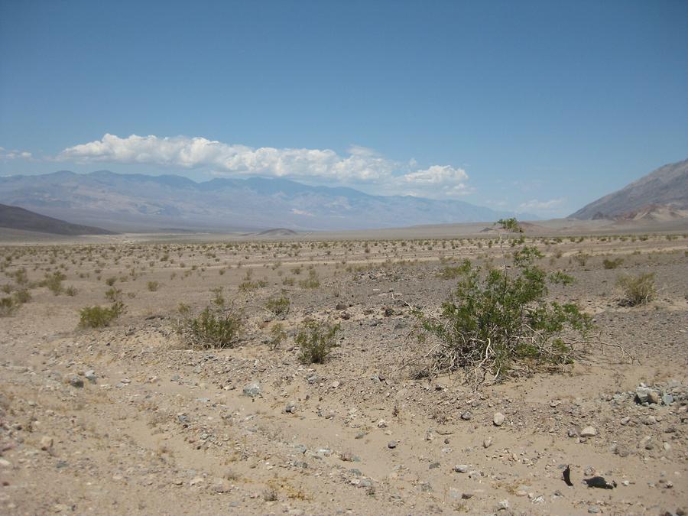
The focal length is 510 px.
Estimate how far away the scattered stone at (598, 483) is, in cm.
563.7
